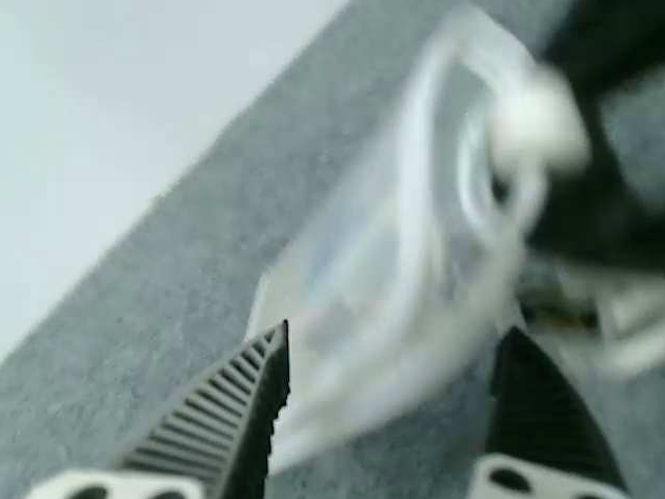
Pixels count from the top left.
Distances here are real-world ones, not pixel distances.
distance between point column 11, row 153 and point column 31, row 344:
17.6 centimetres
point column 31, row 344 distance from lens:
44.9 centimetres
closer: point column 11, row 153 or point column 175, row 51:
point column 11, row 153
depth to point column 234, row 218:
42.2 centimetres
point column 133, row 100 depth (from camera):
48.4 centimetres
point column 590, row 436 observed depth:
8.0 centimetres
